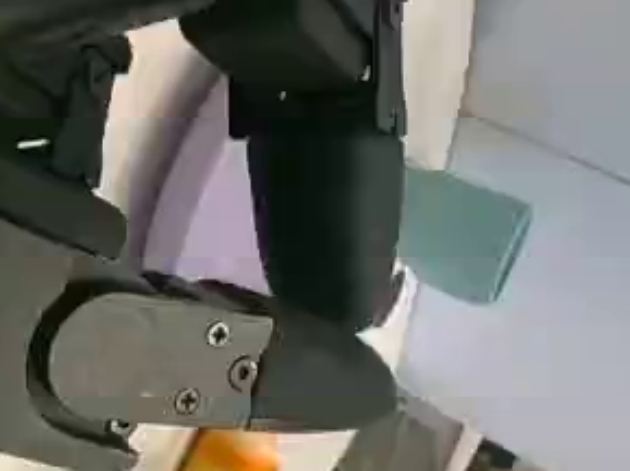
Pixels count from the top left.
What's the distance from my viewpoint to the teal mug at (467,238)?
22.8 in

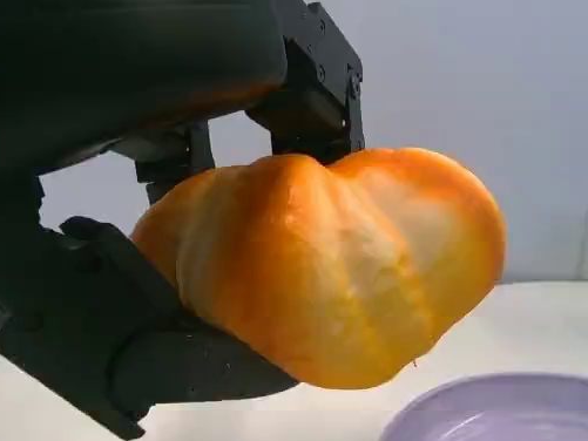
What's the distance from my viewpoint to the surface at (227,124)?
17.1 in

